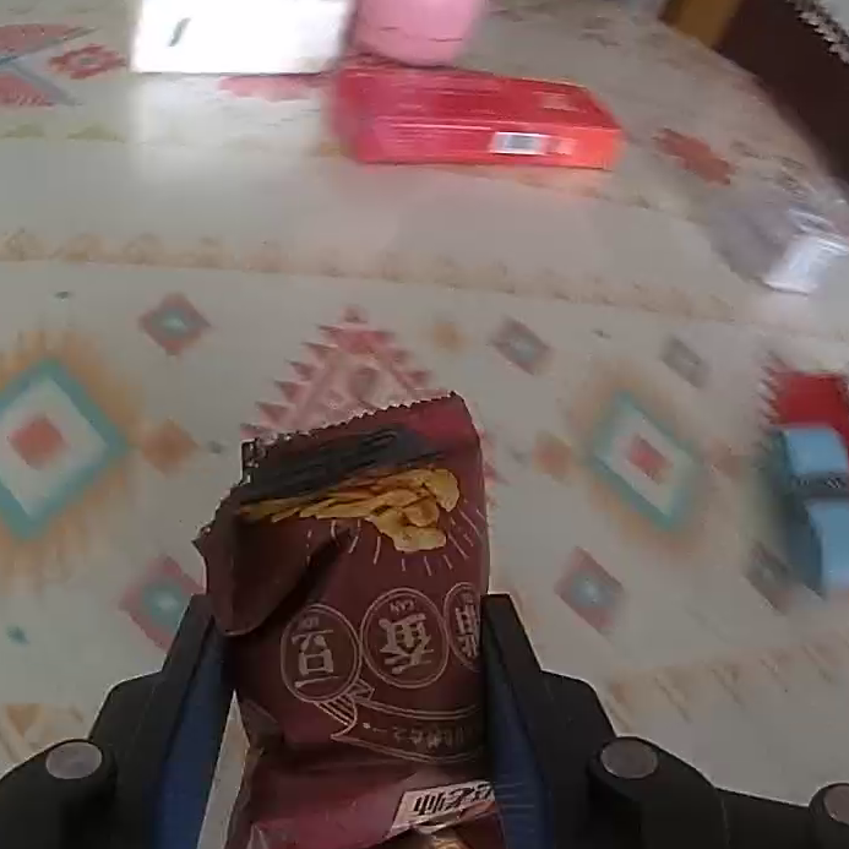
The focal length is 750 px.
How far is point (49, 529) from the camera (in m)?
0.177
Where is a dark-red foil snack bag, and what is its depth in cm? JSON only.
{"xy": [347, 548], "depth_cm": 10.1}
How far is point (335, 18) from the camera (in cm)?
30.4
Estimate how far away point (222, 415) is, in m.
0.209
